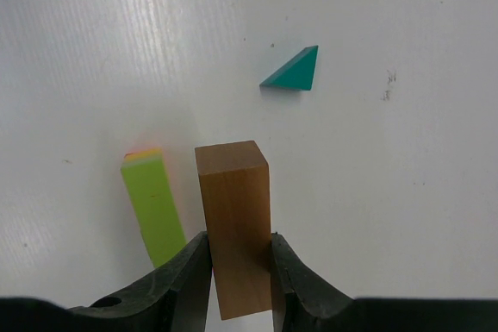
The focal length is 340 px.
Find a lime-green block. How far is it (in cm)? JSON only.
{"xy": [146, 179], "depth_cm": 20.5}
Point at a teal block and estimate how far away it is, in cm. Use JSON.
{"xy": [295, 76], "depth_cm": 25.1}
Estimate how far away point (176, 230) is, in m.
0.219
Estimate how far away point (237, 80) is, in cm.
26.4
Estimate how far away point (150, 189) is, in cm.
20.7
